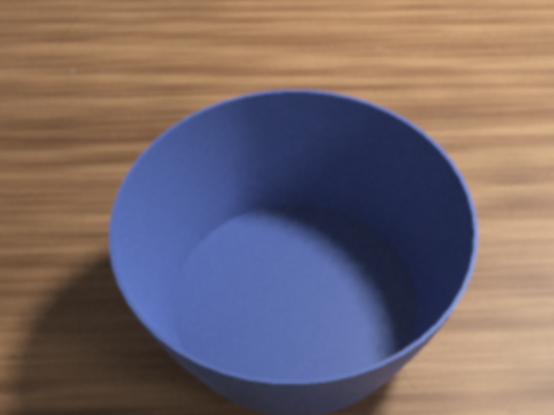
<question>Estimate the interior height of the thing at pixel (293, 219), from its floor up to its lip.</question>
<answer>0.048 m</answer>
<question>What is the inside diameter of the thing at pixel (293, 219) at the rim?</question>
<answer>0.117 m</answer>
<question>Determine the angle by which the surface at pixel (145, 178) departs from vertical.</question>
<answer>11°</answer>
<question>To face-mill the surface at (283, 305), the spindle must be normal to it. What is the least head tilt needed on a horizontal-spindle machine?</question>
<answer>90°</answer>
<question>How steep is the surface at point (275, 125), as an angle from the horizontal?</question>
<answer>76°</answer>
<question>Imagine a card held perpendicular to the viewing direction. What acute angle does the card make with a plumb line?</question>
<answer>51°</answer>
